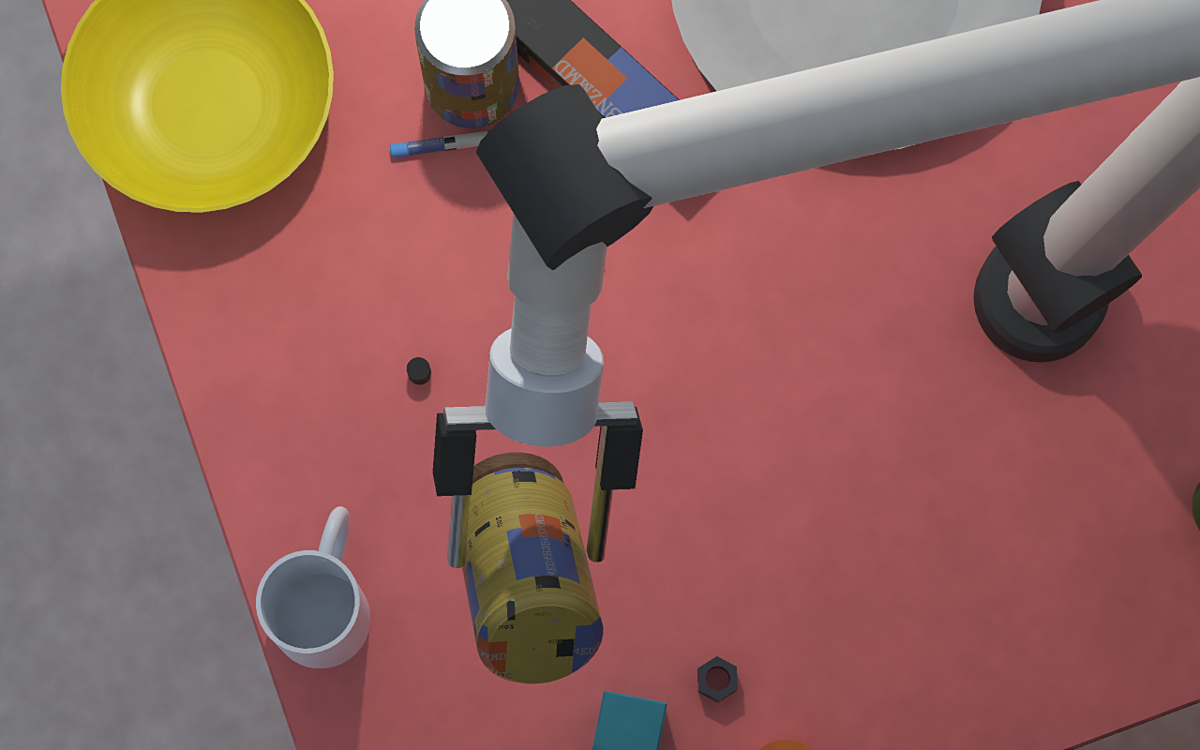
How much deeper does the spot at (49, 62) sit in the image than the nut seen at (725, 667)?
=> 3.4 ft
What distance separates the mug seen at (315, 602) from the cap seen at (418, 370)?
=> 0.6 ft
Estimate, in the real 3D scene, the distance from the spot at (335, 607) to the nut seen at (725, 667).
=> 0.9 ft
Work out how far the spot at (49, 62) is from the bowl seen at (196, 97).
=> 3.3 ft
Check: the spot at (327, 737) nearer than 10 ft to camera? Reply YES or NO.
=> YES
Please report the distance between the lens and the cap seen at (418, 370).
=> 6.0 ft
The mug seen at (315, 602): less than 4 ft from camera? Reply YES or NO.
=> NO
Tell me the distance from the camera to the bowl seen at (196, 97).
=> 6.1 ft
